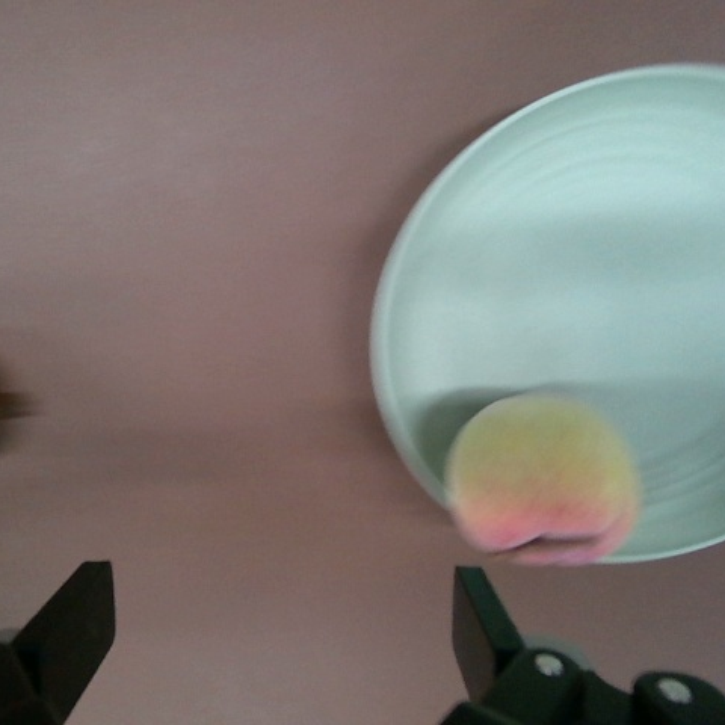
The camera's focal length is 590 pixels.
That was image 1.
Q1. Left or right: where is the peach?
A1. Right

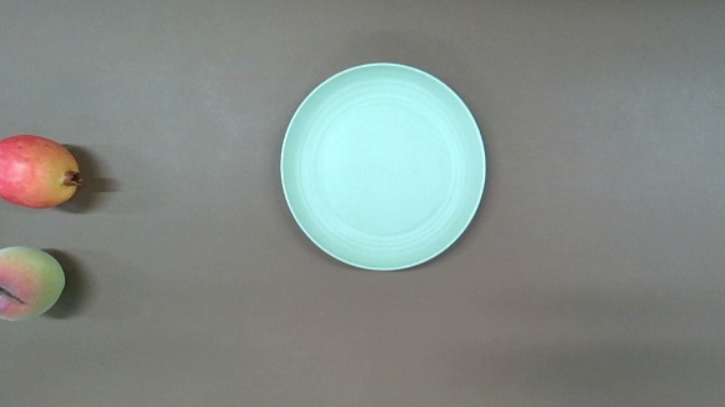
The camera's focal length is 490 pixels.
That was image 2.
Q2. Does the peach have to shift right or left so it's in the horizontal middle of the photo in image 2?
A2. Right

